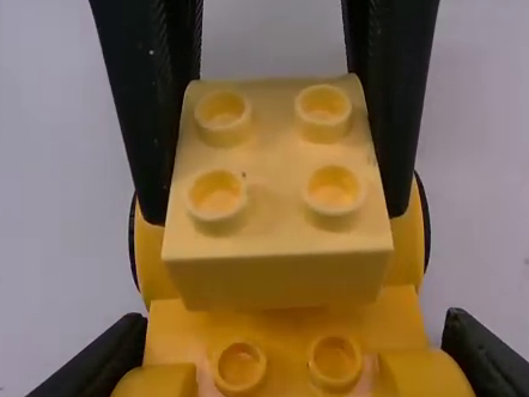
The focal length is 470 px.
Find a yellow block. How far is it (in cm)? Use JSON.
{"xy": [278, 214], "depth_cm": 7.0}
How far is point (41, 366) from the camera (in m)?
0.104
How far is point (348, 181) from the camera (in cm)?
7.2
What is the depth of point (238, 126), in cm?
7.6
